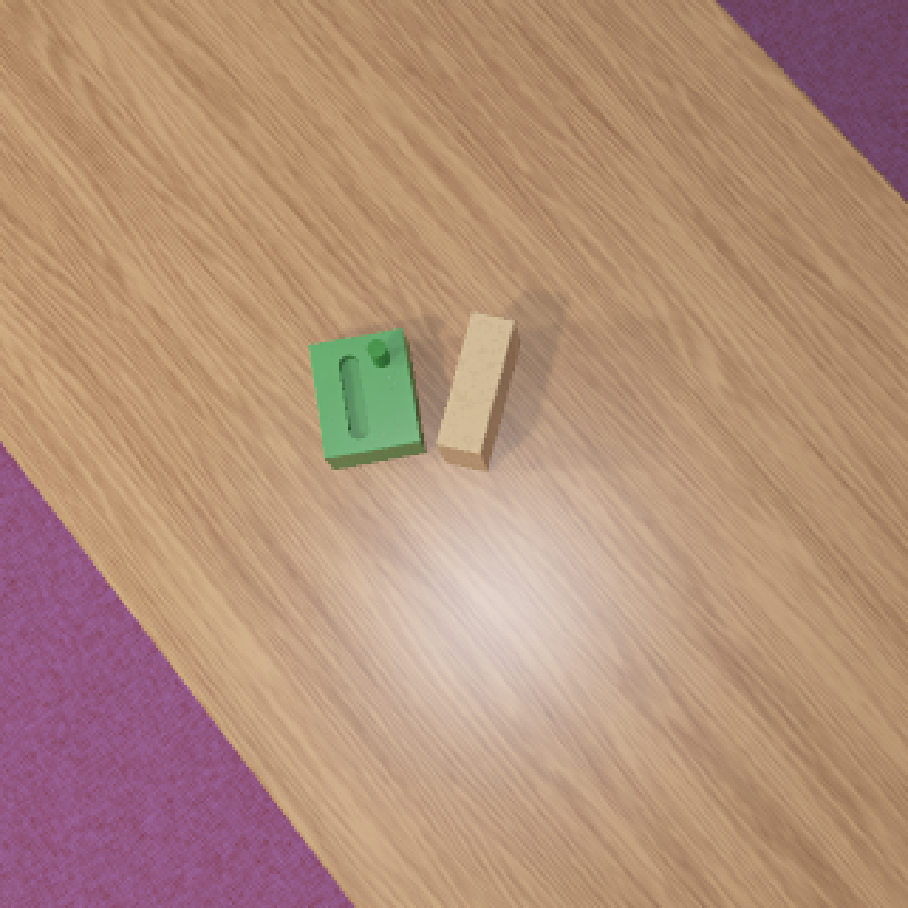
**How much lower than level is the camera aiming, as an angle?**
75°

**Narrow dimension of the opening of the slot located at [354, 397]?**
0.012 m

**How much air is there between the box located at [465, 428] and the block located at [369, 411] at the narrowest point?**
0.013 m

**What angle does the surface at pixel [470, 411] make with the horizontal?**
1°

